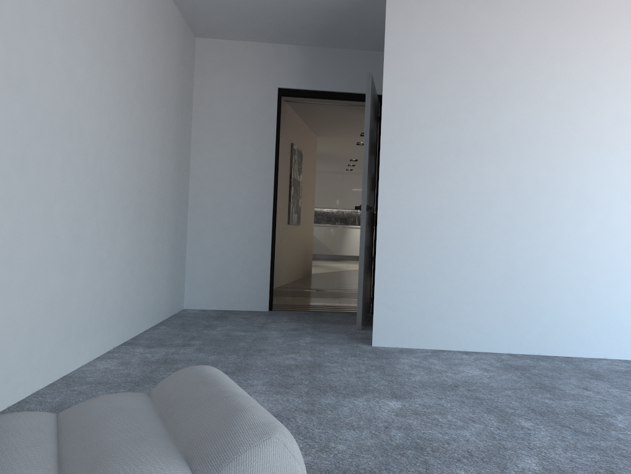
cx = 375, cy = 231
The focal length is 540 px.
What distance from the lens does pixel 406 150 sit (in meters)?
3.66

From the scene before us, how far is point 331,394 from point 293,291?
4.38m

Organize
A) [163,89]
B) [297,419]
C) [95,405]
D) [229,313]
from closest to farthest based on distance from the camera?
[95,405] → [297,419] → [163,89] → [229,313]

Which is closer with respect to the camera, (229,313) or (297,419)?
(297,419)

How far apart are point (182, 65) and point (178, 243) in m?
1.51

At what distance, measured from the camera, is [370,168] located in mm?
4536

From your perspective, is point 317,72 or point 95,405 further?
point 317,72

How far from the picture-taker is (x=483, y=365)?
10.7 ft

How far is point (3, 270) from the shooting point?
209 centimetres

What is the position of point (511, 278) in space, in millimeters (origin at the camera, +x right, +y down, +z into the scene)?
(912, 309, 3618)

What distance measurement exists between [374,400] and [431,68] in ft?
7.40

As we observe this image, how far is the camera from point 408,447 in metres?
1.92

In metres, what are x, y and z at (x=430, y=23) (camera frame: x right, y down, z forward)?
(0.38, -1.41, 3.66)

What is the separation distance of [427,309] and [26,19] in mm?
2666

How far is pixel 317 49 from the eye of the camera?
5.11 metres

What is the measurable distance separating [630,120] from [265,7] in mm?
2827

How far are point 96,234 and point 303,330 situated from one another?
1703 millimetres

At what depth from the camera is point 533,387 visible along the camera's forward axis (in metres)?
2.80

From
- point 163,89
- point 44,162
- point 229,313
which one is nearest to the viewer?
point 44,162

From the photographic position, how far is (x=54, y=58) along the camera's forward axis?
2.42m

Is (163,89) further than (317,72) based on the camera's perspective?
No

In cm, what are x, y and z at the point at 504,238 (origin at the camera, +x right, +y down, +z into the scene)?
(87, 5, 362)

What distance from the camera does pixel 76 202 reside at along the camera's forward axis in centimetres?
269
